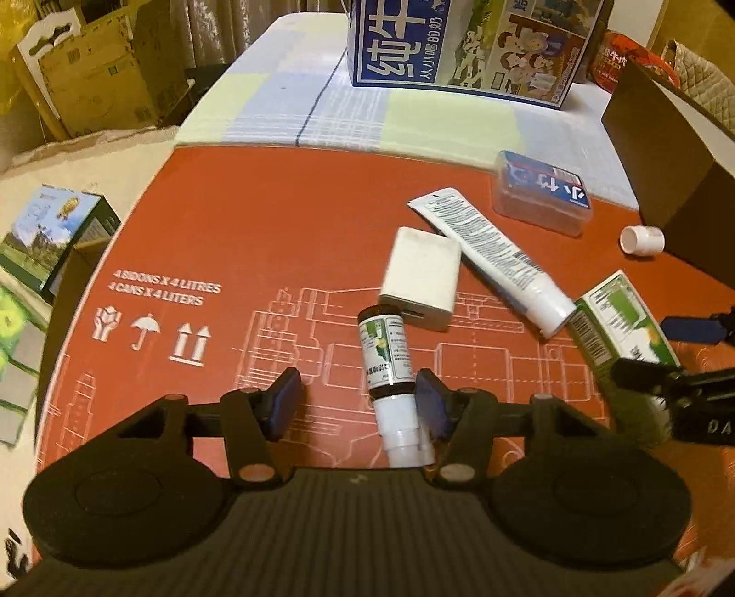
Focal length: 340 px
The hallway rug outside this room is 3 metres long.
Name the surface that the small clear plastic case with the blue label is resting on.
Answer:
The small clear plastic case is on the red surface printed with white line drawings.
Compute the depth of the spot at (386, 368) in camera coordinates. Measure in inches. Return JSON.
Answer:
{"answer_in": 6.3}
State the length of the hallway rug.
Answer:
The hallway rug is 3 metres long.
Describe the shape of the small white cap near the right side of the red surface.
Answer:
a short cylinder
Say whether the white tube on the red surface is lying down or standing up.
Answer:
lying down
